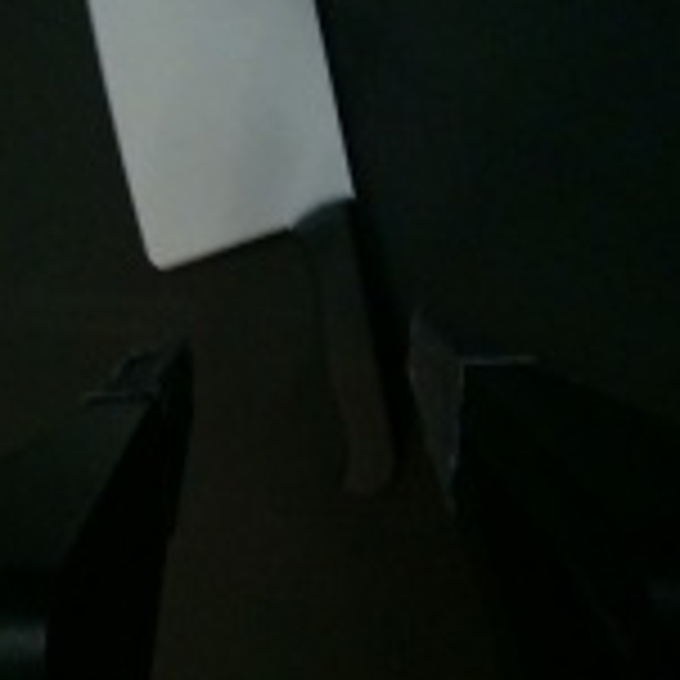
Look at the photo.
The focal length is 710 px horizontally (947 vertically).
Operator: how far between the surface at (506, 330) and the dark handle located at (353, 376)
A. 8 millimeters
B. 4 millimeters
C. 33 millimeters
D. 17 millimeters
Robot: C. 33 millimeters
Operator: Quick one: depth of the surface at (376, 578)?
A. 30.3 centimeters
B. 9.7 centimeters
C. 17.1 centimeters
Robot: C. 17.1 centimeters
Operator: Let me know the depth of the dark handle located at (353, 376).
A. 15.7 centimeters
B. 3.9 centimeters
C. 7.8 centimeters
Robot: A. 15.7 centimeters
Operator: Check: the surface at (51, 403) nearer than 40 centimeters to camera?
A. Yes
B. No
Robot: A. Yes
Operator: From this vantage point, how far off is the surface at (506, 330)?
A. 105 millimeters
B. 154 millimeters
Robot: B. 154 millimeters
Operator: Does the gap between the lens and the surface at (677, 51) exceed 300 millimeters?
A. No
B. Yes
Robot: A. No
